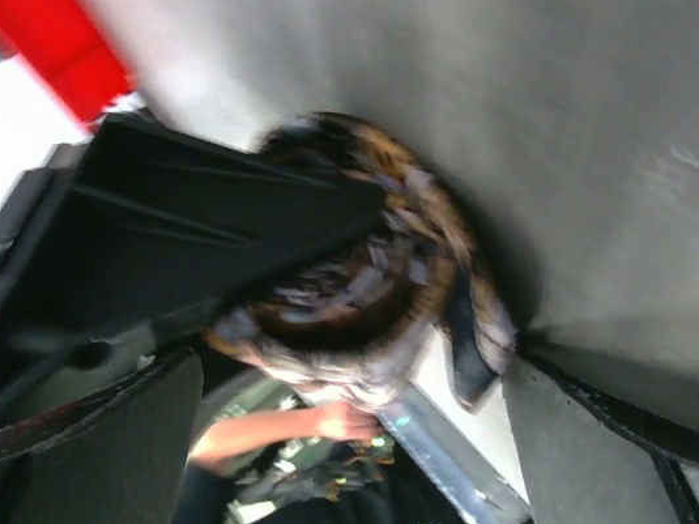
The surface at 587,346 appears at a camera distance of 10.8 cm.
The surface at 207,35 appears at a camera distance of 20.5 cm.
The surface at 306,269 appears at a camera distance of 13.4 cm.
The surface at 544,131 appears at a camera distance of 7.6 cm.
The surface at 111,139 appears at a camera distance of 14.4 cm.
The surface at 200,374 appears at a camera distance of 13.8 cm.
